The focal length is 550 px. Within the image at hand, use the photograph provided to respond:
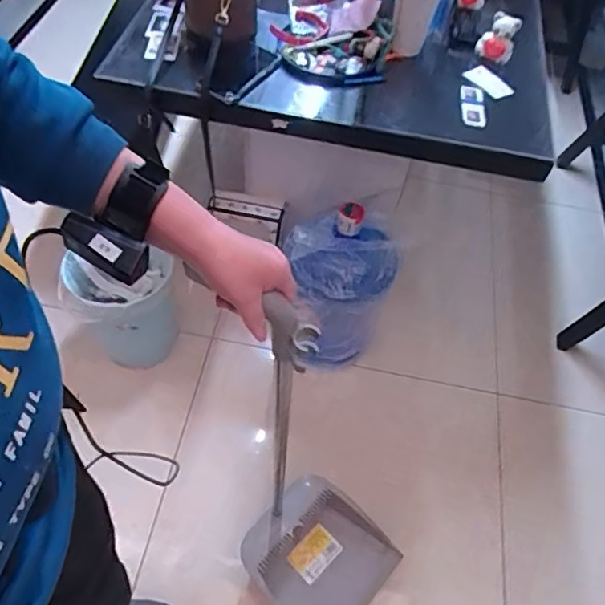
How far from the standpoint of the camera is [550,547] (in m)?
1.480

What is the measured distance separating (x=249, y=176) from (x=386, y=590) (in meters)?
1.134

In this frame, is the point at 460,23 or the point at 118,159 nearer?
the point at 118,159

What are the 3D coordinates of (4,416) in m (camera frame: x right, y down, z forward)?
(-0.134, 0.051, 0.248)

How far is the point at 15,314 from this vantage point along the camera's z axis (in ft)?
0.844

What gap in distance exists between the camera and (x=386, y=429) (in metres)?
1.634

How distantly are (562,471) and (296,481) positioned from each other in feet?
2.667

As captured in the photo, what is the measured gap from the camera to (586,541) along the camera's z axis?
148.3 centimetres

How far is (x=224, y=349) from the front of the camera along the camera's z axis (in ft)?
5.484

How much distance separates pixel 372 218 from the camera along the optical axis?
1.398 m

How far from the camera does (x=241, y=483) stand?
149.6 centimetres

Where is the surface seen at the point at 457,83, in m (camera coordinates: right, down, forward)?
(0.319, -0.449, 1.132)

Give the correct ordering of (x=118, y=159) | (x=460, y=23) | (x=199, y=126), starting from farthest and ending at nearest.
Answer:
(x=460, y=23), (x=199, y=126), (x=118, y=159)

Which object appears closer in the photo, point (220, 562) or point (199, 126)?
point (199, 126)

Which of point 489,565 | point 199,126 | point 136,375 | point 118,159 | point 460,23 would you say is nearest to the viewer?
point 118,159

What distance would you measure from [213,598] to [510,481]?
2.850 feet

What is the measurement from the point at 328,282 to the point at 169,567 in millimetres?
795

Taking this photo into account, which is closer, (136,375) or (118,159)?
(118,159)

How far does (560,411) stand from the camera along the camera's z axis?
169.5 centimetres

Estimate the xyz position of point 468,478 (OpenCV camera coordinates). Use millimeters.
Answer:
(477, 505, 1579)

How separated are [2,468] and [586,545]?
1629 mm

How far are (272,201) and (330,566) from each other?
0.977m

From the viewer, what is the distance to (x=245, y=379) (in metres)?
1.656
